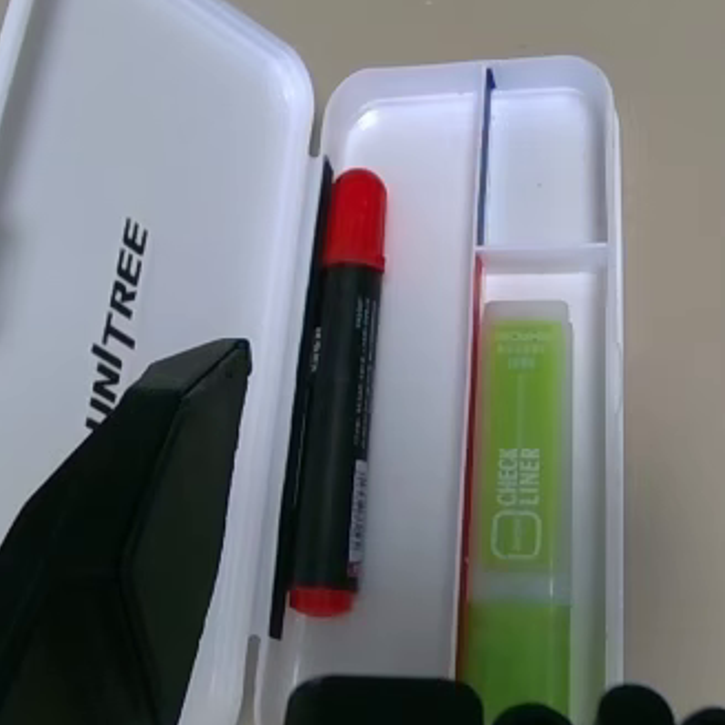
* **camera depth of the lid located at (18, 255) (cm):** 19
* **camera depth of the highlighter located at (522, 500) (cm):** 22
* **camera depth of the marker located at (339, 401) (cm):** 23
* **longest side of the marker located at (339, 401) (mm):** 125
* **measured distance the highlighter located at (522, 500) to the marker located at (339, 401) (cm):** 5
